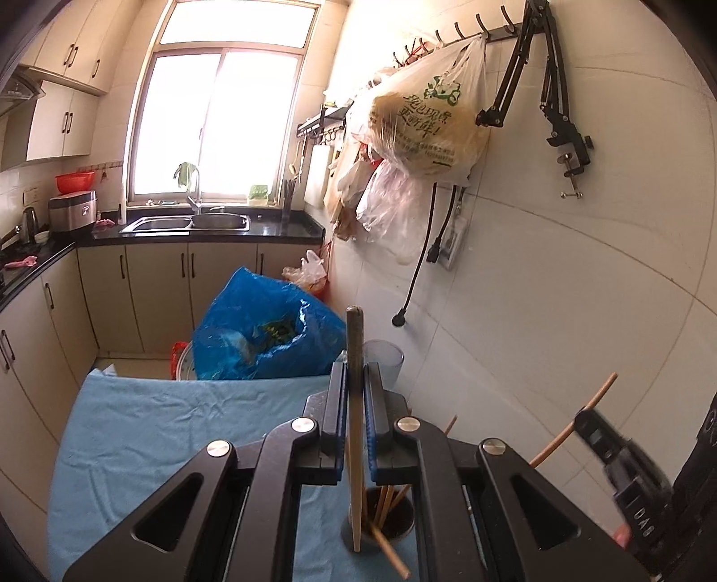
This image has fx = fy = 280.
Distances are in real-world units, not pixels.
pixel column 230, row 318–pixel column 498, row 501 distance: 76 cm
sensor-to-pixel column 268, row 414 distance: 47 cm
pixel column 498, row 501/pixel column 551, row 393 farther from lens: pixel column 551, row 393
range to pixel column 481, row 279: 49 cm
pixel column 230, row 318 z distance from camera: 70 cm
